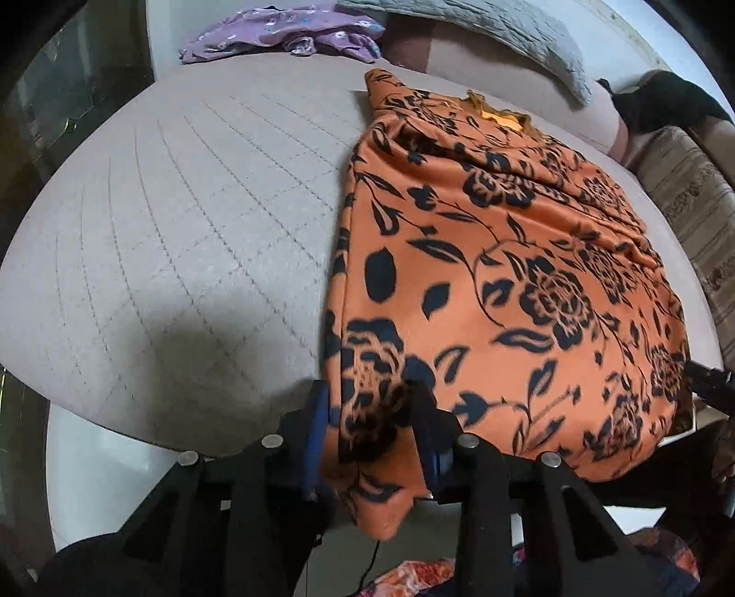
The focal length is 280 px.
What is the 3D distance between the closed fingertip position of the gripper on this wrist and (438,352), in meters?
0.04

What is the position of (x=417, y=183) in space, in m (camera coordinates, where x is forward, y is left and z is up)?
(0.188, -0.038, 0.098)

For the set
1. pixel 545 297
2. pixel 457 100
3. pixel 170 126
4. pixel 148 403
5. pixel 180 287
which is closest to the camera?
pixel 148 403

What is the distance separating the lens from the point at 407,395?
12.0 cm

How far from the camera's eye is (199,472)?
0.200 ft

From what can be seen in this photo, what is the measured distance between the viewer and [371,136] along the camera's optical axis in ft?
0.61

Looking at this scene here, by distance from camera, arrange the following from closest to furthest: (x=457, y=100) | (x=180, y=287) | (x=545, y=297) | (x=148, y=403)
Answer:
(x=148, y=403) → (x=180, y=287) → (x=545, y=297) → (x=457, y=100)

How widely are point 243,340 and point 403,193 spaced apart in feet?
0.46

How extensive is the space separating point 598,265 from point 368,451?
0.839 feet

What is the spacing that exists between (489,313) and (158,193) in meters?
0.24

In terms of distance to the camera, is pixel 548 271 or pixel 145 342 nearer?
pixel 145 342

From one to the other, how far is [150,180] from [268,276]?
0.15 meters

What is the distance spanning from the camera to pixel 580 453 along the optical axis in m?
0.12

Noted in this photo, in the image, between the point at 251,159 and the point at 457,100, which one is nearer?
the point at 251,159

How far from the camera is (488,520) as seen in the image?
4.6cm

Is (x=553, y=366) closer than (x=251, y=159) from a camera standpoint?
Yes

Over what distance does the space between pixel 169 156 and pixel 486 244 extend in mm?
265

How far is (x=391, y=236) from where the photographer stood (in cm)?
15.7

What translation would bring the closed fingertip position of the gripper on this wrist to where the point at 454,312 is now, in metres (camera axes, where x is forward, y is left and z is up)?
(0.010, -0.046, 0.038)

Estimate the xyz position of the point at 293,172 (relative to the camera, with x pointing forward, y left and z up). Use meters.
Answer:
(0.181, 0.051, 0.105)

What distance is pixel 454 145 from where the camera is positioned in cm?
19.9

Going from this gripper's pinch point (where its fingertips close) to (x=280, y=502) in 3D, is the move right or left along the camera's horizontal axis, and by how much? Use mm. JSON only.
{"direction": "left", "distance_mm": 22}

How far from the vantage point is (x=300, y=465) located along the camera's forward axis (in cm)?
6.9

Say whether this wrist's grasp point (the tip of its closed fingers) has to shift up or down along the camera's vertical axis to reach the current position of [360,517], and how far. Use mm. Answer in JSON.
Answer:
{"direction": "down", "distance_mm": 53}

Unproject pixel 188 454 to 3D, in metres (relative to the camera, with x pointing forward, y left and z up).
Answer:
(0.066, 0.053, -0.041)

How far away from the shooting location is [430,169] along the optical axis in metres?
0.18
